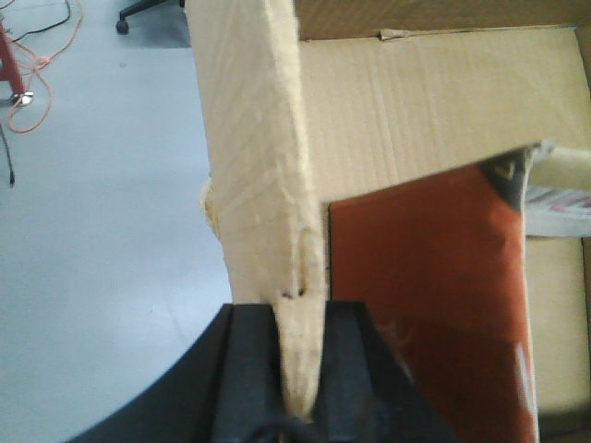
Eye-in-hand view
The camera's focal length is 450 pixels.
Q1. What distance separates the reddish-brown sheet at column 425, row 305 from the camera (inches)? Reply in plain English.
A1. Close to 7.6 inches.

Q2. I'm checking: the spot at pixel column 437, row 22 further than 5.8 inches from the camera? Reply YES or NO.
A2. YES

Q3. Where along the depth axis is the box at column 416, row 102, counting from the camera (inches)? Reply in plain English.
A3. The camera is 12.8 inches from the box at column 416, row 102.

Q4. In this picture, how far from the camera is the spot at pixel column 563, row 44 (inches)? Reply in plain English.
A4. Roughly 13.8 inches.

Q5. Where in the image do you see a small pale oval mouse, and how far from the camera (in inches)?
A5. I can't answer that: there isn't a small pale oval mouse in the photo.

